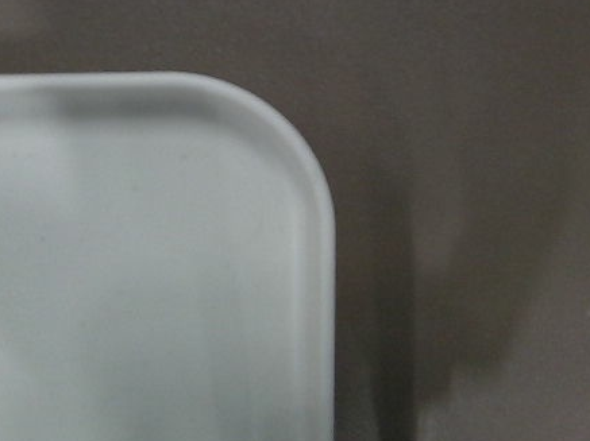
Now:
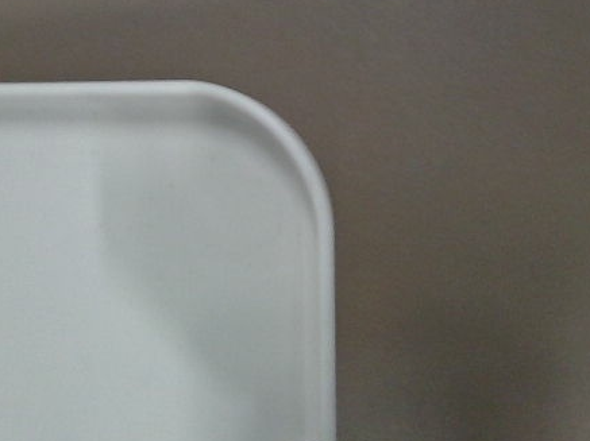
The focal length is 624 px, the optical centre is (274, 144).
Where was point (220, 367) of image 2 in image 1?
out of view
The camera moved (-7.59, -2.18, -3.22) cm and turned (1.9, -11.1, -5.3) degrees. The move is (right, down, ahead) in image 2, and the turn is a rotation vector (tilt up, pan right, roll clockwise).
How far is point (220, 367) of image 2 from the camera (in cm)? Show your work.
Same point in image 1: out of view, so can't triangulate
Estimated depth ≈ 17.3 cm
